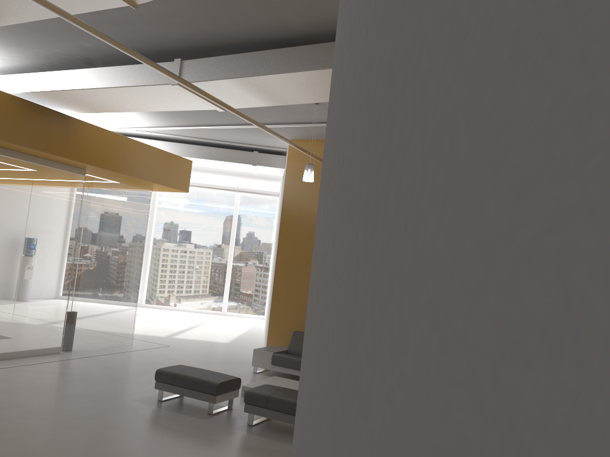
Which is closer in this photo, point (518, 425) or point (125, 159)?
point (518, 425)

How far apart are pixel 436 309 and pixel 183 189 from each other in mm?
10925

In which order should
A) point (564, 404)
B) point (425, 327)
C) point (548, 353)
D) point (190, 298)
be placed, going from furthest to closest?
point (190, 298) > point (425, 327) > point (548, 353) > point (564, 404)

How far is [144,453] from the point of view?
5.12 metres

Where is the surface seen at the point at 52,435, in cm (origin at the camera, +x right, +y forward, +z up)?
(-254, 531, -209)

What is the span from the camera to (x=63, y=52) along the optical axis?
7.16m

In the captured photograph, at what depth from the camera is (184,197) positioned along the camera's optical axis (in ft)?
60.8

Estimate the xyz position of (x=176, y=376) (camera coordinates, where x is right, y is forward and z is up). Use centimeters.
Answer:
(-167, 683, -191)

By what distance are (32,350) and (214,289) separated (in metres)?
9.72

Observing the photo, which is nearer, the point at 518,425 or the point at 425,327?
the point at 518,425

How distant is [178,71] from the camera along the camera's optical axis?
6.44m

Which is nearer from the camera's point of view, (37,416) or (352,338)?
(352,338)

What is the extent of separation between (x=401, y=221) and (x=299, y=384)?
1.70m

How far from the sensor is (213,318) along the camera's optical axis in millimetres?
17096

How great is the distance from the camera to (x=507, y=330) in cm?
48

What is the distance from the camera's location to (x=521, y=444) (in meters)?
0.43

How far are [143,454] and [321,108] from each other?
5598 mm

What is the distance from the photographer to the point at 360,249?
1.27 metres

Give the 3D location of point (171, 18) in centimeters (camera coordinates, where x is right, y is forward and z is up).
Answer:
(-145, 577, 230)

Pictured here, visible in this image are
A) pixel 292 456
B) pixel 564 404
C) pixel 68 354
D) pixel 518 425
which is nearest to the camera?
pixel 564 404

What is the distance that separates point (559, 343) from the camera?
1.29ft

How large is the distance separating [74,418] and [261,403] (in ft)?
6.88

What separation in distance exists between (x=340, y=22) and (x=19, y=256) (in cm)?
779
